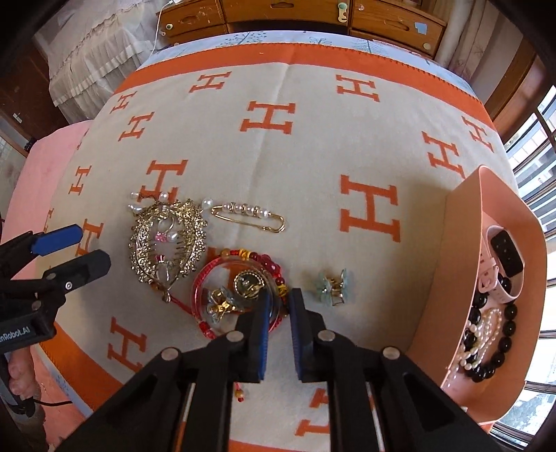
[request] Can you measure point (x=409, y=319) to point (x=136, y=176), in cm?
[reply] 26.0 cm
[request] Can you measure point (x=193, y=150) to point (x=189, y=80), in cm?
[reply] 14.3 cm
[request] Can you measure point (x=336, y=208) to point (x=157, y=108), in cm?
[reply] 24.3 cm
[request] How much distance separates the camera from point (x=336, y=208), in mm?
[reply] 141 mm
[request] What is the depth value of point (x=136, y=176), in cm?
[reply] 16.7 cm
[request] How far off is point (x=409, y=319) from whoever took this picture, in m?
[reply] 0.117 m
